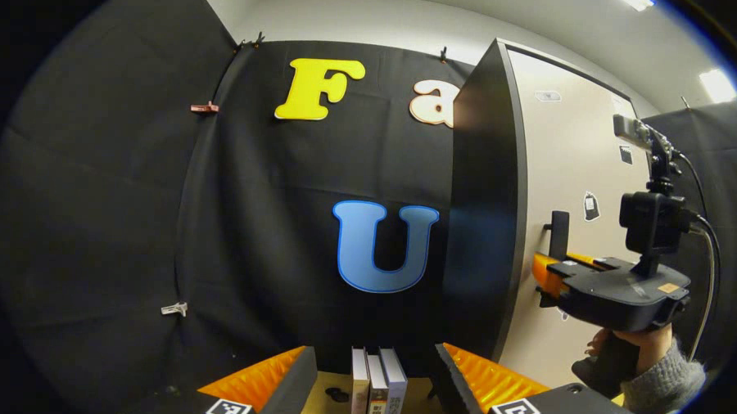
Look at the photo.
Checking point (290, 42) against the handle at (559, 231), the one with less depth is the handle at (559, 231).
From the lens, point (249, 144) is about 0.744 m away.
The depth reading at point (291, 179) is 0.765 m.
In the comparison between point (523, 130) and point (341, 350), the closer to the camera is point (523, 130).
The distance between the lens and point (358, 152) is 0.812 m.
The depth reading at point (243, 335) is 0.683 m.
